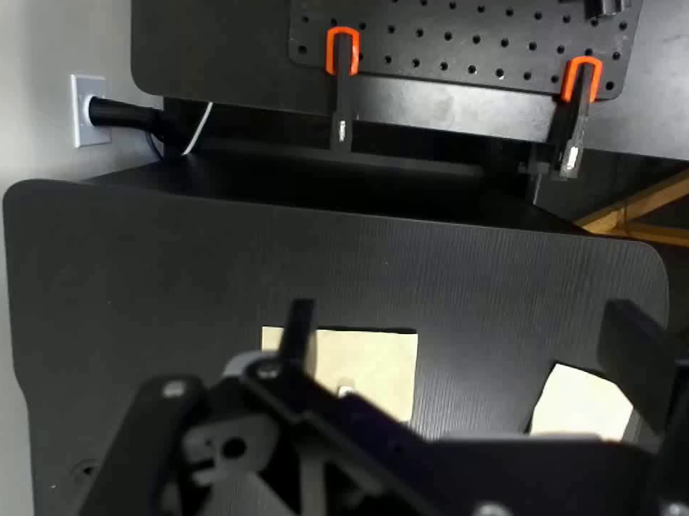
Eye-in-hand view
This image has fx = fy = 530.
Q: Can you tell if point (102, 228) is more than 20cm away from the camera?
A: Yes
Q: Quick one: depth of point (234, 185)?
A: 63.7cm from the camera.
Q: How much greater is the camera distance to point (207, 126) than to point (42, 452)?
A: Roughly 56.4cm.
Q: How far from the camera would you say point (418, 418) is?
A: Approximately 58.9cm.
Q: Is point (600, 416) more remote from the camera than point (352, 421)?
A: Yes
Q: Measure the straight-line distance from point (600, 416) to point (418, 418).
A: Looks like 20.6cm.
